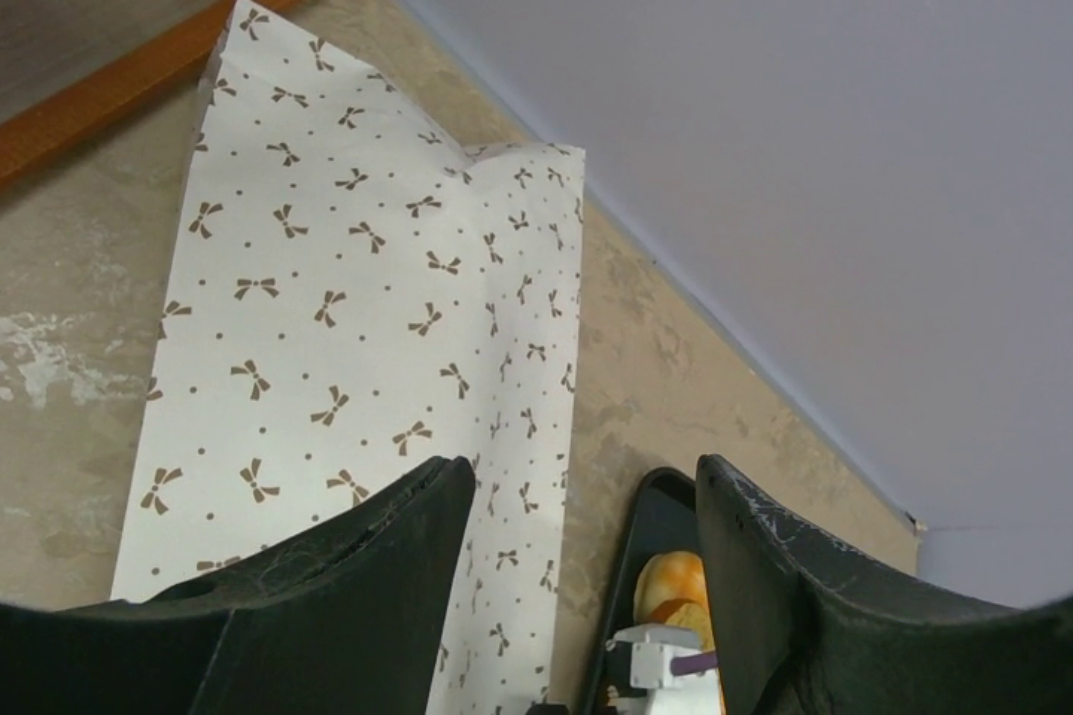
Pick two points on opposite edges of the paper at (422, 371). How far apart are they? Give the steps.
Real size ≈ 21.4 cm
Opposite edges: (161, 325), (572, 398)
Size in the image = √((572 − 161)² + (398 − 325)²) = 417 px
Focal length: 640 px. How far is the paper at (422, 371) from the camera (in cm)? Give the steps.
Depth = focal length × real size / size in the image = 640 × 21.4 / 417 = 32.8 cm
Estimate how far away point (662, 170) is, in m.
0.557
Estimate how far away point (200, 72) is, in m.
0.366
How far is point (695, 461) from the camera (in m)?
0.606
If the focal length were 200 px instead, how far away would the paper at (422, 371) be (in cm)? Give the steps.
Depth = focal length × real size / size in the image = 200 × 21.4 / 417 = 10.3 cm
